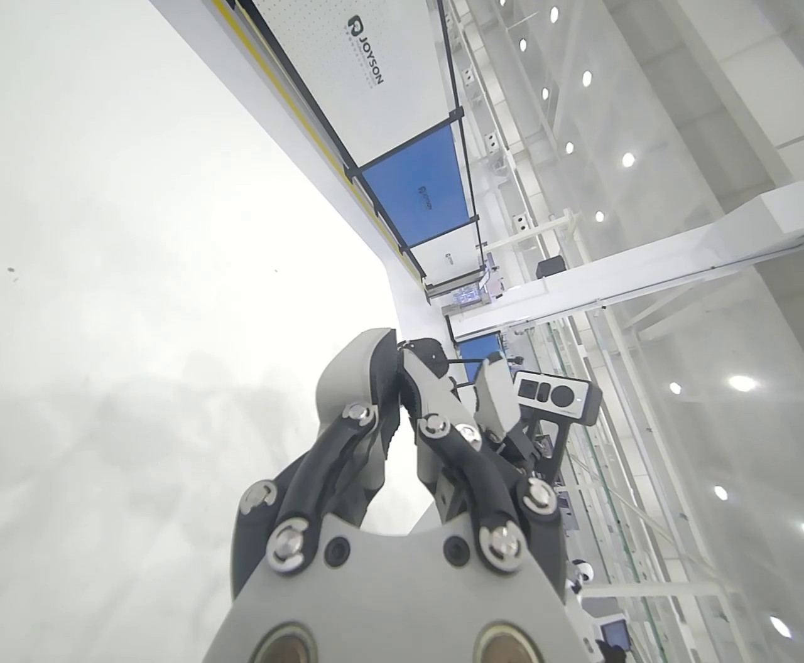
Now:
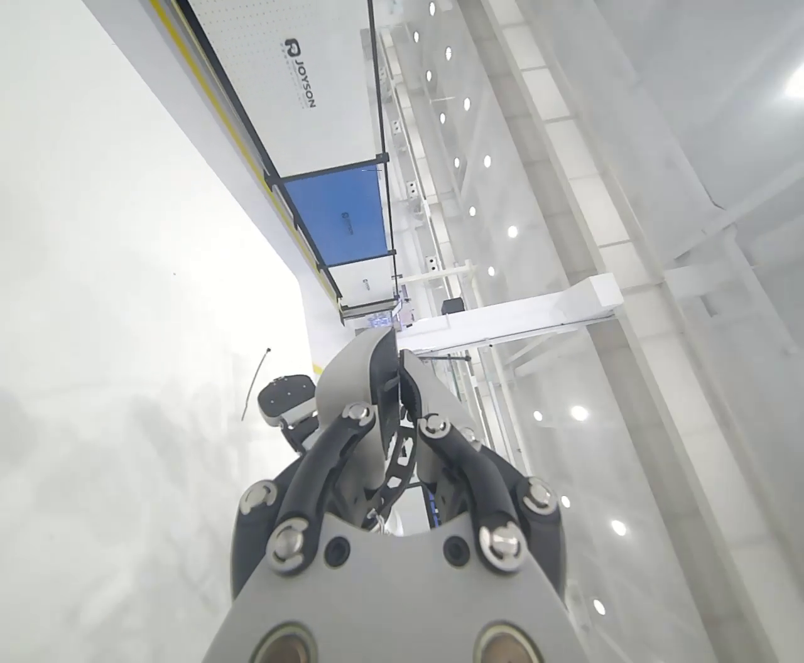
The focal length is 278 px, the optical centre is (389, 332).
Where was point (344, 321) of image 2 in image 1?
[430, 300]
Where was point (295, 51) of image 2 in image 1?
[358, 29]
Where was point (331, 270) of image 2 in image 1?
[413, 250]
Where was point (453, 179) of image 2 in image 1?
[541, 116]
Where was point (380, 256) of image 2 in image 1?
[461, 226]
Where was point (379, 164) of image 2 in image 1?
[453, 123]
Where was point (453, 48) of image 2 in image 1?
out of view
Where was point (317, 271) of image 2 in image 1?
[400, 254]
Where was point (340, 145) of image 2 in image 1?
[409, 114]
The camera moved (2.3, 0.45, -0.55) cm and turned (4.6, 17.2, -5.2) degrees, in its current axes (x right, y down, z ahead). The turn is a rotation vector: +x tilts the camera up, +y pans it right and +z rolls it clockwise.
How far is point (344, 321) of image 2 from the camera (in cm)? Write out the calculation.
In image 1: (430, 300)
Lens distortion: small
Without the rotation = (430, 300) rotated by (-4.6, -17.2, 5.2) degrees = (348, 323)
Shift in x = 348 - 344 = 4 px, too small to triangulate
Estimated depth ≈ 374.8 cm
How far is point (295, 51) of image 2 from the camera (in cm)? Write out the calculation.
In image 1: (358, 29)
Lens distortion: small
Without the rotation = (358, 29) rotated by (-4.6, -17.2, 5.2) degrees = (302, 52)
Shift in x = 302 - 295 = 7 px, too small to triangulate
Estimated depth ≈ 124.9 cm
